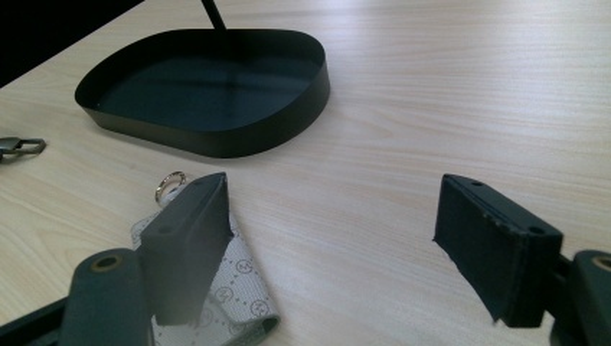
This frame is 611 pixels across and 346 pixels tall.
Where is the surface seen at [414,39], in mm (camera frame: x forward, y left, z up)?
(309, -109, 133)

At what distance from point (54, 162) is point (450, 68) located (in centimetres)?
38.4

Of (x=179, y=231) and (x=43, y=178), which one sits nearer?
(x=179, y=231)

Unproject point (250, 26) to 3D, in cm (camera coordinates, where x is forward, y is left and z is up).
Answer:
(42.2, 7.3, 19.9)

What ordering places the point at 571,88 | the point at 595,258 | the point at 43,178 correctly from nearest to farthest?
the point at 595,258
the point at 571,88
the point at 43,178

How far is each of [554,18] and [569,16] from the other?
11 millimetres

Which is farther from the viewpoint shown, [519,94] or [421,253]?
[519,94]

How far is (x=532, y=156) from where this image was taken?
0.191 m

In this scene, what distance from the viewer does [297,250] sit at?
18.5 centimetres

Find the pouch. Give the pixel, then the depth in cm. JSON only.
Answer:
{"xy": [238, 287], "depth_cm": 15.0}

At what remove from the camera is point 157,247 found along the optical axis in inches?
2.66

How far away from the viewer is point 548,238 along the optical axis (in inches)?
2.50

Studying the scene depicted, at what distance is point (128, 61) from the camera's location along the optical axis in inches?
15.49

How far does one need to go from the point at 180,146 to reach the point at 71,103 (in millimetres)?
234

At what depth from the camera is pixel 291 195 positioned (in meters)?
0.213

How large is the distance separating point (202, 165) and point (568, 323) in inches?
9.35

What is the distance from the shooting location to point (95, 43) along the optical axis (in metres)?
0.526

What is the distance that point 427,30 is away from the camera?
0.314 m
